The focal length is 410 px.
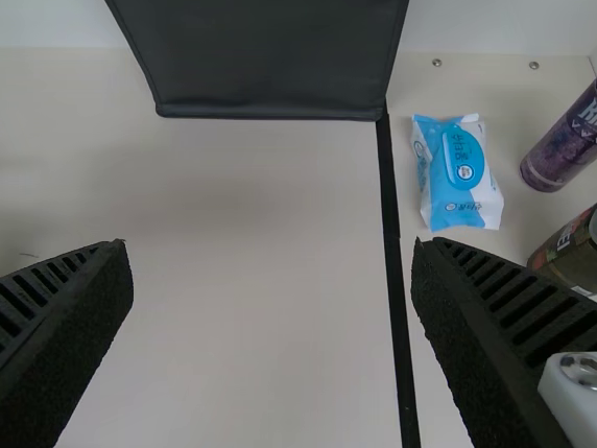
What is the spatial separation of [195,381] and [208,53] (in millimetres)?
347

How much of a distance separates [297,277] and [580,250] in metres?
0.27

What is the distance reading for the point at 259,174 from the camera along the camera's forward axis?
1.659 ft

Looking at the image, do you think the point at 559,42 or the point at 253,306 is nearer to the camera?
the point at 253,306

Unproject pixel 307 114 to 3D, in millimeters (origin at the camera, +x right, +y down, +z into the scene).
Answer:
(12, -142, 531)

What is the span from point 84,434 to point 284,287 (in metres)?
0.24

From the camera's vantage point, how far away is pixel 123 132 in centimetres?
53.1

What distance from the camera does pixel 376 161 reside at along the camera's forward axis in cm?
51.5

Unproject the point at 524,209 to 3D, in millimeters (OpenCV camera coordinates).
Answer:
(273, -18, 489)

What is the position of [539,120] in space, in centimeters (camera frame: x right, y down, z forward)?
(32.4, -13.9, 54.5)

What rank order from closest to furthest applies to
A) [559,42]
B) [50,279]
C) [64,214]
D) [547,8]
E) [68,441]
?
[50,279] → [68,441] → [64,214] → [547,8] → [559,42]

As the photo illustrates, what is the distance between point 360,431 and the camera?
0.39m

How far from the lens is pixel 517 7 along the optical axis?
529mm

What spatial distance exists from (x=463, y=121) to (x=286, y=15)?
0.24m

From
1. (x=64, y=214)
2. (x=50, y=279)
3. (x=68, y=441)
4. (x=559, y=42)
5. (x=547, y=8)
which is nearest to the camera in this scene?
(x=50, y=279)

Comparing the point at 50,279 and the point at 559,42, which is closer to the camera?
the point at 50,279

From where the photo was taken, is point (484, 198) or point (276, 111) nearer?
point (484, 198)

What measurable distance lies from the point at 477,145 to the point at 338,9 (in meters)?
0.21

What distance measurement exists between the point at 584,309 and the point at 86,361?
10.2 centimetres

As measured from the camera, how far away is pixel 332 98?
514 millimetres

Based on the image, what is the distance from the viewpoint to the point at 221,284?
44.7cm

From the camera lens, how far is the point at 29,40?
1.910 ft

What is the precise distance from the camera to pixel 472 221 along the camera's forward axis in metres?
0.45
